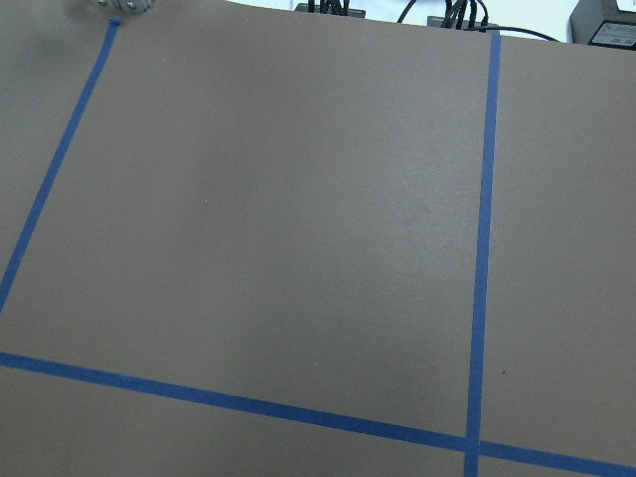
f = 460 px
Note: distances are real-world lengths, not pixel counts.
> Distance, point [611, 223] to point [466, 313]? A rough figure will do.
~16 centimetres
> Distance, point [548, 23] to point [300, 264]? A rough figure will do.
~49 centimetres
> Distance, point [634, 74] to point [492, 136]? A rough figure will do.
~17 centimetres
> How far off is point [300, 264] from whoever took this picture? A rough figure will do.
Roughly 39 centimetres.
